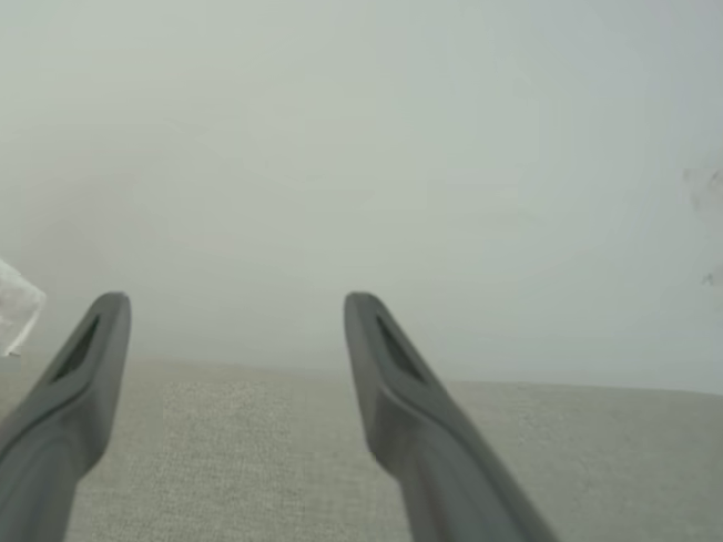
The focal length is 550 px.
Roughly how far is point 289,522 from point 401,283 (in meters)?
0.34

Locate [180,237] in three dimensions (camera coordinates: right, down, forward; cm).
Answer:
(-18.3, -3.5, 53.0)

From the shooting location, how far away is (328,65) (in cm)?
48.5

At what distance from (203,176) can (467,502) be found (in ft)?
1.59

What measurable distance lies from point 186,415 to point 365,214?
0.925 ft

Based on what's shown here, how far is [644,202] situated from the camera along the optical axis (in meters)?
0.55

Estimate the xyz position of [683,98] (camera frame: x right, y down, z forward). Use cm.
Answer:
(26.3, -14.4, 51.7)

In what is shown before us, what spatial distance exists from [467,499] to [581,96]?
0.50 m

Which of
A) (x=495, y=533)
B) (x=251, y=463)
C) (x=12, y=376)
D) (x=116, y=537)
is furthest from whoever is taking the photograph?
(x=12, y=376)

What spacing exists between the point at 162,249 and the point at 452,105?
308mm

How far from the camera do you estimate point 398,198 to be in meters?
0.53

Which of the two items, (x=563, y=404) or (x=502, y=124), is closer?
(x=563, y=404)

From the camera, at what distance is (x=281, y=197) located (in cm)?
52.4

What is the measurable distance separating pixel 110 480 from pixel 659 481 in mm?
286

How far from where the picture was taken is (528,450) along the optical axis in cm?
33.0

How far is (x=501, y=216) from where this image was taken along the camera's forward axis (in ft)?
1.79

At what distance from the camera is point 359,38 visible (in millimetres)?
480

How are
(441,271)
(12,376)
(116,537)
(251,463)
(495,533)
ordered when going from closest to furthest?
(495,533) < (116,537) < (251,463) < (12,376) < (441,271)

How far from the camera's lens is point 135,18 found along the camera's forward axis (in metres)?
0.46

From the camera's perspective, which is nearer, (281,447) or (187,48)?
(281,447)

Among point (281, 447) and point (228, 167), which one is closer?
point (281, 447)

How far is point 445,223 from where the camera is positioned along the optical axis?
1.785ft

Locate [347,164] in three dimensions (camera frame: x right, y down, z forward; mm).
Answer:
(-14, -99, 517)
